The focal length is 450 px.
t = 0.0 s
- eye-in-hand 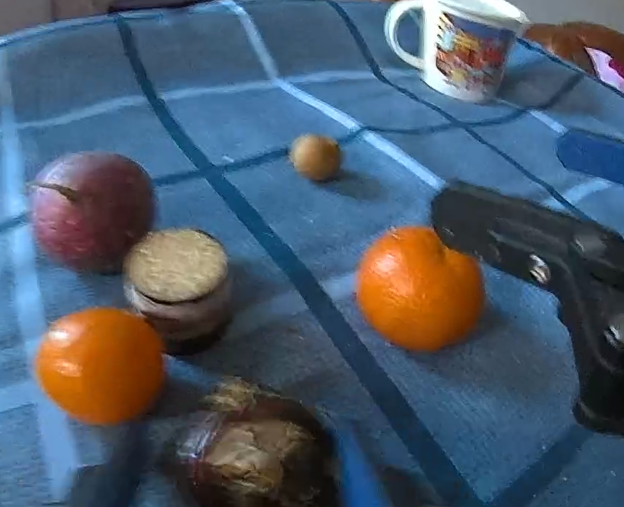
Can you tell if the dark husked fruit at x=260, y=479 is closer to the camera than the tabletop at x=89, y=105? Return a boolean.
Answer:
True
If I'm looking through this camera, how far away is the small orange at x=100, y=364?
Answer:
10.8 centimeters
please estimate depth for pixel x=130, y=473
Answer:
8.3 centimeters
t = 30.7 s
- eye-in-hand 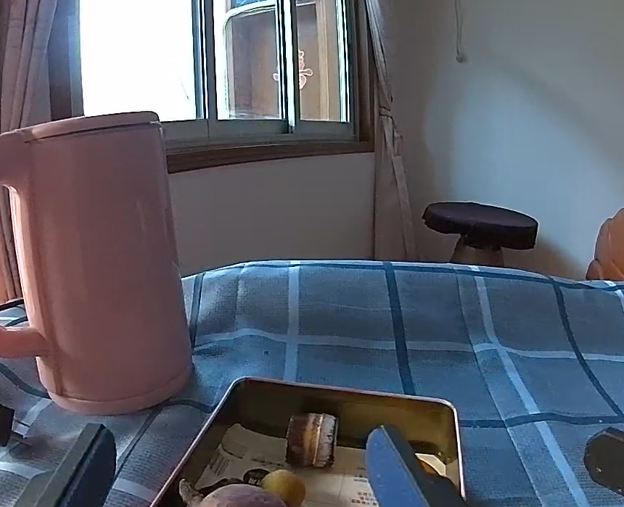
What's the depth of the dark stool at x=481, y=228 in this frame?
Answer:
207.1 centimeters
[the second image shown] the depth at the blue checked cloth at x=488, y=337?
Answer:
42.8 centimeters
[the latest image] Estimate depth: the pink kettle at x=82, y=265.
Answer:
28.4 centimeters
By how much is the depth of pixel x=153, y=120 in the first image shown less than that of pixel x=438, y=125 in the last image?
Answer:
231.9 centimeters
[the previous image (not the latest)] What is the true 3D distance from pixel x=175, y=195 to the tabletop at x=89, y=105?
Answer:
12.9 centimeters
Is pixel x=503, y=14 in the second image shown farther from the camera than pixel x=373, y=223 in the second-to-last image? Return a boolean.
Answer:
True
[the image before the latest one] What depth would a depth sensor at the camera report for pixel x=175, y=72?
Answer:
31.4 centimeters
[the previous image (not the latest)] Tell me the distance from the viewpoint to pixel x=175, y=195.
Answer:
21.5 centimeters
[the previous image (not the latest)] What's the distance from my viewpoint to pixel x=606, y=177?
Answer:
15.9 centimeters
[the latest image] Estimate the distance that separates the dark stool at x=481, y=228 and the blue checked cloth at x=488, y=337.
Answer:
177.9 centimeters
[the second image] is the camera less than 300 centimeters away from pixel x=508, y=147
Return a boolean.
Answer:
True
